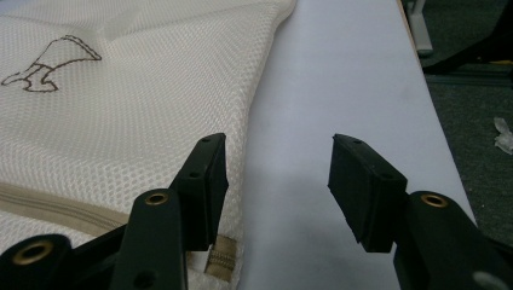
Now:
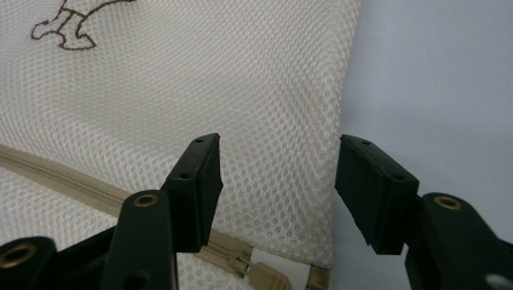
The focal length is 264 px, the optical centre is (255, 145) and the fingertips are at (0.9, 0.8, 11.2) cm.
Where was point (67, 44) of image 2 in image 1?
[31, 87]
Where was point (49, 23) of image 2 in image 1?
[19, 74]
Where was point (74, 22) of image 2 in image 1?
[42, 72]
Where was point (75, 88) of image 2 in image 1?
[30, 119]
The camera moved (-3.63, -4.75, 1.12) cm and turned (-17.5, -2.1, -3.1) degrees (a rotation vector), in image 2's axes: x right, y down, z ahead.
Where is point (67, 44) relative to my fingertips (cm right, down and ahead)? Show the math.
In image 1: (31, 87)
Lens distortion: small
With the camera's turn undone = (31, 87) rotated by (17.5, 2.1, 3.1) degrees = (25, -17)
Parallax in y = -17 - 44 = -61 px
Pixels from centre = -17 - 145 = -162 px
Depth = (focal length × move down - pixels from centre × move ahead) / parallax = (264 × (-4.75) - (-162) × 1.12) / (-61) = (-1254 - (-181.44)) / (-61) = -1072.56 / (-61) = 17.6 cm
Right of the camera ≈ -12.8 cm
Down from the camera ≈ -6.8 cm
Offset = (right, down, depth) - fingertips = (-12.8, -6.8, 17.6) - (0.9, 0.8, 11.2) = (-13.7, -7.6, 6.4) cm
Would closing now pinch that exact spot? no
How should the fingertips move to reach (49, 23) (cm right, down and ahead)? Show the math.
In image 1: (19, 74)
Lens distortion: small
With the camera's turn undone = (19, 74) rotated by (17.5, 2.1, 3.1) degrees = (9, -34)
Parallax in y = -34 - 23 = -57 px
Pixels from centre = -34 - 145 = -179 px
Depth = (focal length × move down - pixels from centre × move ahead) / parallax = (264 × (-4.75) - (-179) × 1.12) / (-57) = (-1254 - (-200.48)) / (-57) = -1053.52 / (-57) = 18.5 cm
Right of the camera ≈ -14.7 cm
Down from the camera ≈ -8.6 cm
Offset = (right, down, depth) - fingertips = (-14.7, -8.6, 18.5) - (0.9, 0.8, 11.2) = (-15.6, -9.4, 7.3) cm
Would closing now pinch that exact spot? no
